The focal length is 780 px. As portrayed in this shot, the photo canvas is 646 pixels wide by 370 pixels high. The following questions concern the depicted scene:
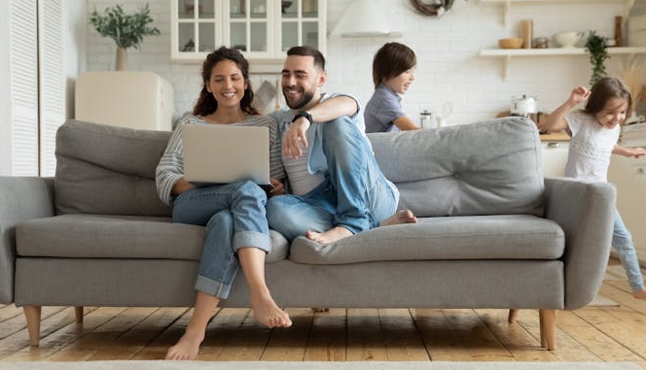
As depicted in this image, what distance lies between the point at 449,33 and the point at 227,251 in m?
4.21

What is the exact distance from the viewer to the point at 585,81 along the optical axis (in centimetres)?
613

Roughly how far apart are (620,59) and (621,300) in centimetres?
306

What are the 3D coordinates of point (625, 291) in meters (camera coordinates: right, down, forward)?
(1.48, 0.53, 3.83)

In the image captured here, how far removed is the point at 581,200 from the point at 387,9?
4.00 metres

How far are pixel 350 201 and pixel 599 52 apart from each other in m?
4.02

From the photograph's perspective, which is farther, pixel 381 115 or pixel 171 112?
pixel 171 112

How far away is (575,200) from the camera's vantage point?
8.34 feet

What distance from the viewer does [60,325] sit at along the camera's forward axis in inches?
117

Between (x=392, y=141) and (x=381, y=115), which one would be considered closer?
(x=392, y=141)

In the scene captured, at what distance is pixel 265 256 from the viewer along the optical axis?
2.50 meters

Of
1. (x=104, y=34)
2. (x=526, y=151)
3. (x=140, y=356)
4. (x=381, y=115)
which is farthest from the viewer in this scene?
(x=104, y=34)

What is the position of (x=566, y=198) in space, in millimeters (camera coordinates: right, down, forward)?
(822, 46, 2629)

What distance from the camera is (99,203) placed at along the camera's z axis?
9.90 feet

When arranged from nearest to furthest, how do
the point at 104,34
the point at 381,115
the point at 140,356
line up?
the point at 140,356, the point at 381,115, the point at 104,34

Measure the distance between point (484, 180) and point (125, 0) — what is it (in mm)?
4228

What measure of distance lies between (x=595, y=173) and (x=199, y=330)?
1.93m

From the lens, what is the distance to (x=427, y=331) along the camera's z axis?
2868 millimetres

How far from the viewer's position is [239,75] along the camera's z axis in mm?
2903

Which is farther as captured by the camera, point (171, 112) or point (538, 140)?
point (171, 112)

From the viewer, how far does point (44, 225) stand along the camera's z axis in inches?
101

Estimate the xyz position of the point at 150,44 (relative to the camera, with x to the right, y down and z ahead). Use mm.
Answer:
(-1386, -1133, 6260)

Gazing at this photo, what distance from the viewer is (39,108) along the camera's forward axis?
514 centimetres
